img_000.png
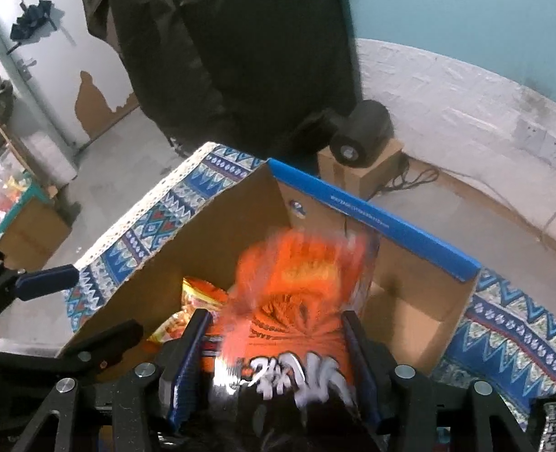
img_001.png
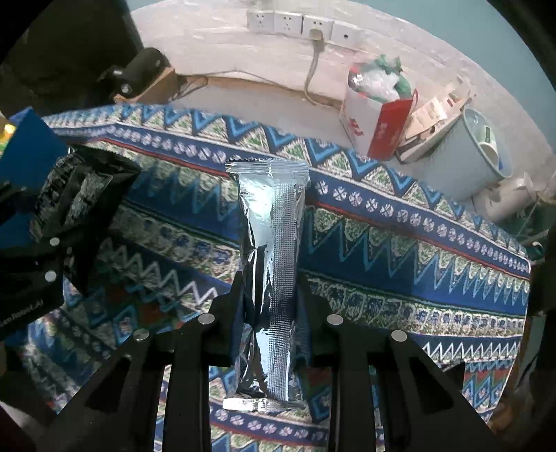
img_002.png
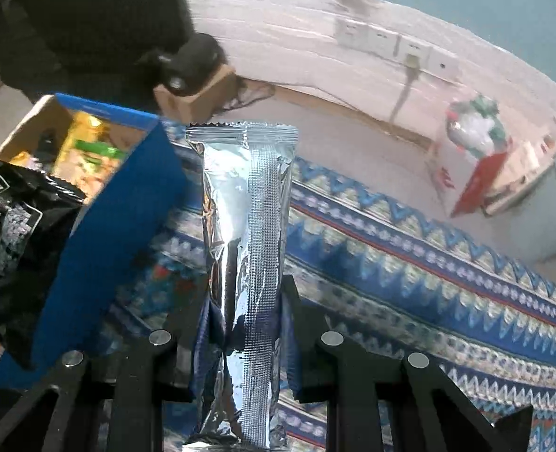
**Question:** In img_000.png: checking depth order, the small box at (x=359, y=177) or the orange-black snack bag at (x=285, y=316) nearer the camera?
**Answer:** the orange-black snack bag

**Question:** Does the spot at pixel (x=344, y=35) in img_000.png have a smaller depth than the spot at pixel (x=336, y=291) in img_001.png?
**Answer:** no

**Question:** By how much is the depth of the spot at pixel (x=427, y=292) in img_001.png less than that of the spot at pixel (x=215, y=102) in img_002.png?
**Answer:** 0.725m

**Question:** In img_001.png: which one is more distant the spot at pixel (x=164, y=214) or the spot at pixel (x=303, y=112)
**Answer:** the spot at pixel (x=303, y=112)

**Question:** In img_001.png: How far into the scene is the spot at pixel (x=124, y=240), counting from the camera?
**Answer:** 0.153m

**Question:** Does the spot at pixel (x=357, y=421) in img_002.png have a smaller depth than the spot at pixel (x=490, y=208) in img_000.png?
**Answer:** yes

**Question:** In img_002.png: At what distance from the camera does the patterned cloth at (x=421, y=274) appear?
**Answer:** 0.278m

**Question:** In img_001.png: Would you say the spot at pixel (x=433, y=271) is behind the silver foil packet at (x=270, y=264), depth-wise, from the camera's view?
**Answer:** yes

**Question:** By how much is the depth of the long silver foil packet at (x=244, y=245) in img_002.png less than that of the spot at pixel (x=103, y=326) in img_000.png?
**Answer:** 0.109m

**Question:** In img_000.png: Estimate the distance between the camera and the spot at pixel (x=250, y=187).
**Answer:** 0.283m

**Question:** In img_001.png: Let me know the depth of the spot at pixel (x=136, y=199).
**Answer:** 0.163m

